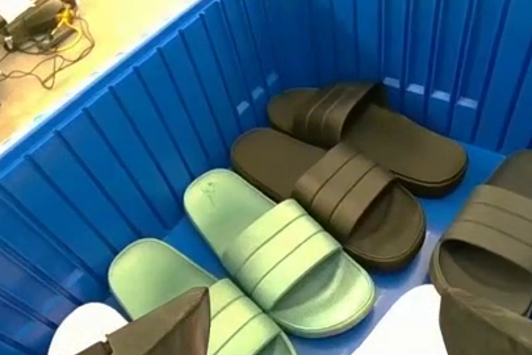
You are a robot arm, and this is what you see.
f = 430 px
Compared with the black slide @ (495, 253), which side edge of the frame is the green slide @ (290, 267) closer to, left or right?
Answer:
left
Viewing this photo upside down, on which side of the dark slide @ (367, 209) does the black slide @ (495, 253) appear: left or right?
Answer:
left
After a vertical flip (top swapped with bottom), which half of the image would the dark slide @ (367, 209) be in, left or right?
Answer:
right
